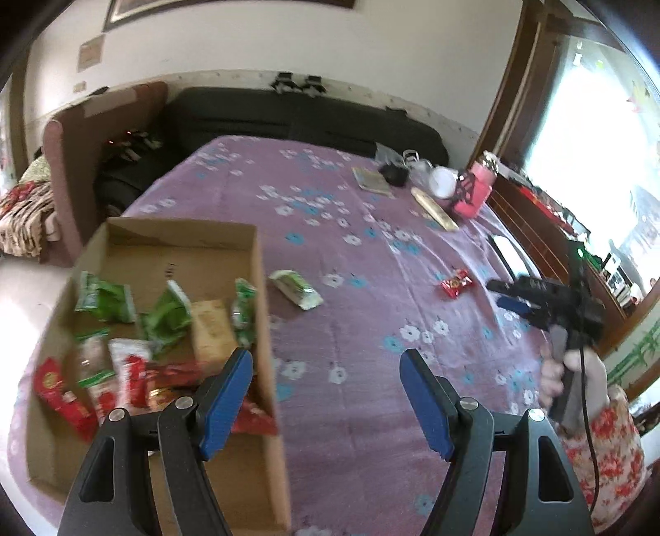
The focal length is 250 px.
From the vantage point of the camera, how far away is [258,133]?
125.0cm

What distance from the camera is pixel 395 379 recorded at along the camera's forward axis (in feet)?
0.753

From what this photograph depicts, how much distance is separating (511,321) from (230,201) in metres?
0.502

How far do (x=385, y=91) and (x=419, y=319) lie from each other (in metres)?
1.698

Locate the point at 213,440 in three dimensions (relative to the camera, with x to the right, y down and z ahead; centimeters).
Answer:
(-3.7, 5.1, 6.5)

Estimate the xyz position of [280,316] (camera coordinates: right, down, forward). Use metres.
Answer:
(-0.046, 0.032, 0.251)

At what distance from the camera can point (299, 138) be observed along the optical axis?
1.287m

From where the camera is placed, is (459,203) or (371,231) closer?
(371,231)

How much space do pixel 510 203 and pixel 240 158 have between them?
132.4cm

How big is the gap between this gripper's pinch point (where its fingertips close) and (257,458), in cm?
10.6

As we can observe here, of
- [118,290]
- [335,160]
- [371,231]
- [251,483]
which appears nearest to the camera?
[251,483]

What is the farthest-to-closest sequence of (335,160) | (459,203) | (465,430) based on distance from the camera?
(335,160) > (459,203) > (465,430)

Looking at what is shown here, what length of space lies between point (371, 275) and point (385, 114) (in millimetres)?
1499

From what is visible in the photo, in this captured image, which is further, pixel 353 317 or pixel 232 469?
pixel 353 317

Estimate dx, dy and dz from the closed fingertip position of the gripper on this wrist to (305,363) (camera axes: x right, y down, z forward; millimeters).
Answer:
(-19, 37, 92)

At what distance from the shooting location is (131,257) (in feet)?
0.771

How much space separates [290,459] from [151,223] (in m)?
0.287

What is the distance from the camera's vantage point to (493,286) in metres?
0.294

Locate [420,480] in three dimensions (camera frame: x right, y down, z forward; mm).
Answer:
(81, 169, 158)

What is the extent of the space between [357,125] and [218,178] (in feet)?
4.033

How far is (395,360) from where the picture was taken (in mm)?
247

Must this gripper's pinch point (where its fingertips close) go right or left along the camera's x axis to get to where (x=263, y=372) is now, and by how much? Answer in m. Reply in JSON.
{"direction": "left", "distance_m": 0.048}

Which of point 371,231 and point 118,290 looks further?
point 371,231

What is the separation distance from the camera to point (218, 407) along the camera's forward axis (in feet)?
0.245

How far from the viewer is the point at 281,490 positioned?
0.119 meters

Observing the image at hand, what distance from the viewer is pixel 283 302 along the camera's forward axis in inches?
10.43

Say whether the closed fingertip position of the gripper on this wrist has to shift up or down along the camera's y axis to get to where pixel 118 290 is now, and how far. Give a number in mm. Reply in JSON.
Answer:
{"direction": "up", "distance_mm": 29}
